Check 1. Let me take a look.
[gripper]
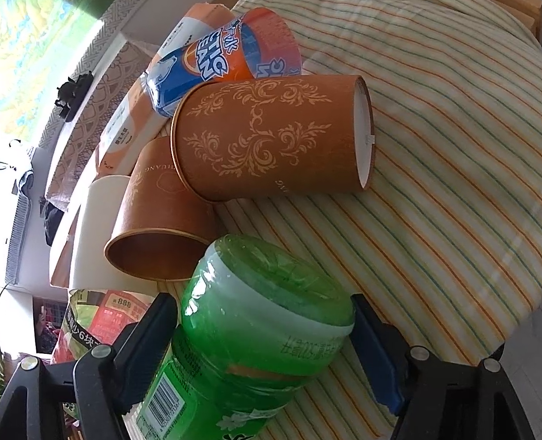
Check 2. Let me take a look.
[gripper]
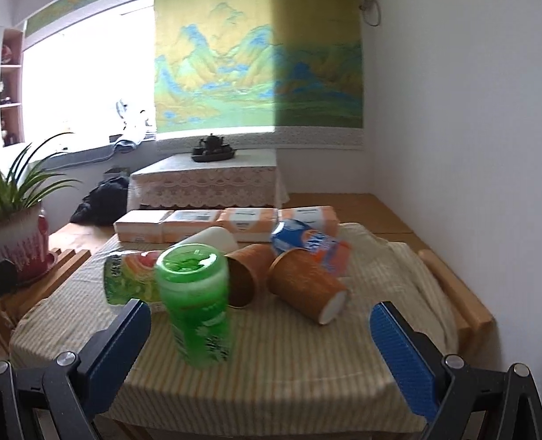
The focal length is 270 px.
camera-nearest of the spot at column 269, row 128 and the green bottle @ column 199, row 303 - the green bottle @ column 199, row 303
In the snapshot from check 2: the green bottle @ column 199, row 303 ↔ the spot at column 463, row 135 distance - 42.6 in
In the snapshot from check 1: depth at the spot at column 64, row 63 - 39.0 in
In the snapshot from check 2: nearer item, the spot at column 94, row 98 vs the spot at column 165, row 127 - the spot at column 165, row 127
